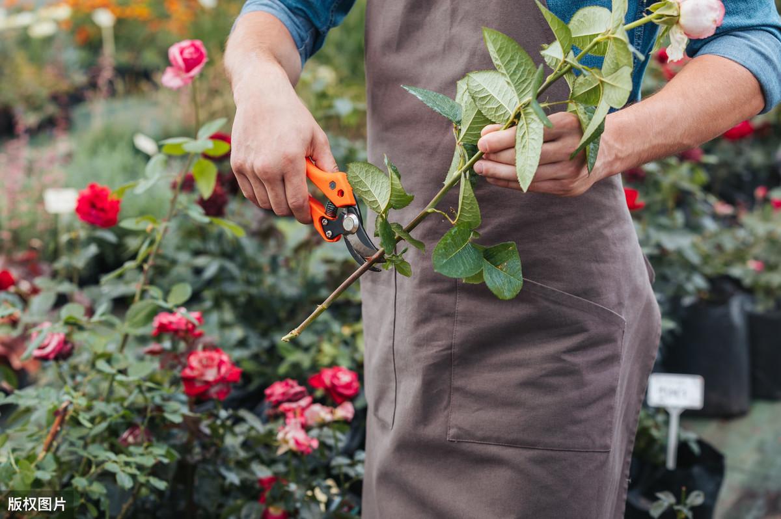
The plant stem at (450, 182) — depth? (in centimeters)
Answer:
99.4 cm
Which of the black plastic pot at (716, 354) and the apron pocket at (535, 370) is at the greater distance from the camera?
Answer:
the black plastic pot
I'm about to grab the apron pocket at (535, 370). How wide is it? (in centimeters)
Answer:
16.9 cm
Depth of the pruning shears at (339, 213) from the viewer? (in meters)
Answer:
1.063 m
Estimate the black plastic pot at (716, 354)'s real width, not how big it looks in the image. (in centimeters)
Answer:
24.9 cm
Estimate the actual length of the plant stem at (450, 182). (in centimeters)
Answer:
46.2 cm
